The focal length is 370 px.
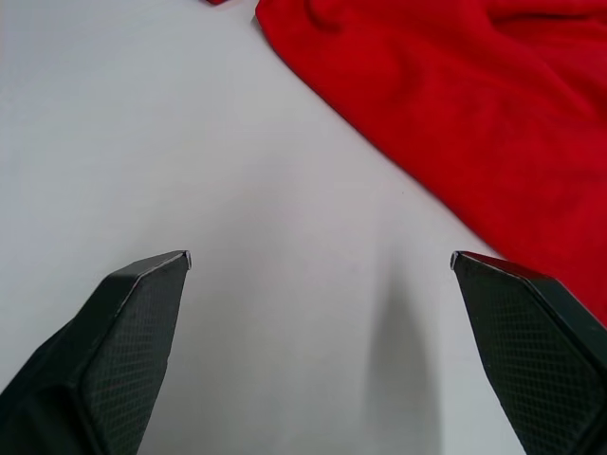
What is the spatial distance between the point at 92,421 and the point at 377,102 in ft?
0.549

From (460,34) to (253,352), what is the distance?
7.66 inches

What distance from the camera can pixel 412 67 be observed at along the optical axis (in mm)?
192

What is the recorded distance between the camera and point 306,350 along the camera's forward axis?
112 millimetres

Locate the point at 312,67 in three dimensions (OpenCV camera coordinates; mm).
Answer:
(5, -80, 190)

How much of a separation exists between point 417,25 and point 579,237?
13.6 cm

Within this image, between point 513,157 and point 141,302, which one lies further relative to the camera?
point 513,157

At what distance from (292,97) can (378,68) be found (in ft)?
0.155

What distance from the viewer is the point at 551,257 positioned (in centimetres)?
14.4

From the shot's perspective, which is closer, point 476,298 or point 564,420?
point 564,420

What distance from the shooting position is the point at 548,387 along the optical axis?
63 millimetres

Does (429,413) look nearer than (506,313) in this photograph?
No

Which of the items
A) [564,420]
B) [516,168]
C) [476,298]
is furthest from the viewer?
[516,168]

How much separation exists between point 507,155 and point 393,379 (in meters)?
0.117

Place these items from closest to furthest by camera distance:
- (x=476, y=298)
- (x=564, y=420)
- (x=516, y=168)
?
(x=564, y=420)
(x=476, y=298)
(x=516, y=168)

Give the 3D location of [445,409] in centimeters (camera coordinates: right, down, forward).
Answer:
(4.1, 5.3, 10.6)

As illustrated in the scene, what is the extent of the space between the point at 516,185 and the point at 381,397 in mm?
111

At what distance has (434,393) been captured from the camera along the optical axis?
0.356 feet

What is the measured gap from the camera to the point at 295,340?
11.3 cm

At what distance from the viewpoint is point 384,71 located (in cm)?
19.0

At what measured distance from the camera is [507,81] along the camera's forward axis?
0.635 feet

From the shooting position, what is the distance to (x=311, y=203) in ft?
0.490

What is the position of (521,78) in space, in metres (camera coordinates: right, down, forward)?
(0.114, -0.077, 0.193)
